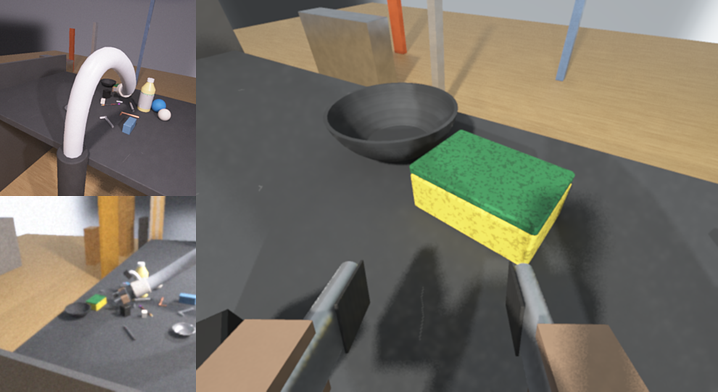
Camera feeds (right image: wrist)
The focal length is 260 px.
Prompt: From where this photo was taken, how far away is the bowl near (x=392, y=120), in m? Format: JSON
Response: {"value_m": 0.259}

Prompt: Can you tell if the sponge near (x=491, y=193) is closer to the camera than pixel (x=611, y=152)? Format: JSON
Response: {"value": true}

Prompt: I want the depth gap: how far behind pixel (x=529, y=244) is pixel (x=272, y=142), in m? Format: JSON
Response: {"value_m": 0.110}

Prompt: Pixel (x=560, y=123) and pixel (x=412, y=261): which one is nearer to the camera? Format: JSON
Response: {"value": "pixel (x=412, y=261)"}

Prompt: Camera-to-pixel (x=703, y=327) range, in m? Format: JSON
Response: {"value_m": 0.128}

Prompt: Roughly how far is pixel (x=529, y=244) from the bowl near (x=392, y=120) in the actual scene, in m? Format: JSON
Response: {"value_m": 0.188}

